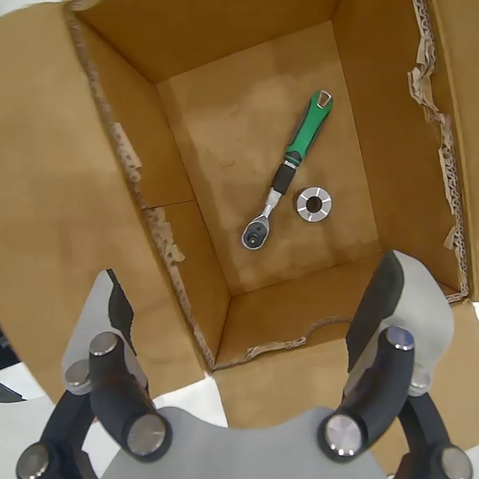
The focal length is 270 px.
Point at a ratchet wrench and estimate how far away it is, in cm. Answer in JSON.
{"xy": [289, 165], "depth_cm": 32.0}
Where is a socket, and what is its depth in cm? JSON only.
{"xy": [314, 204], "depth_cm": 31.0}
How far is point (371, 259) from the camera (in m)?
0.35
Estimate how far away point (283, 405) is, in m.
0.24
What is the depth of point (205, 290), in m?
0.28
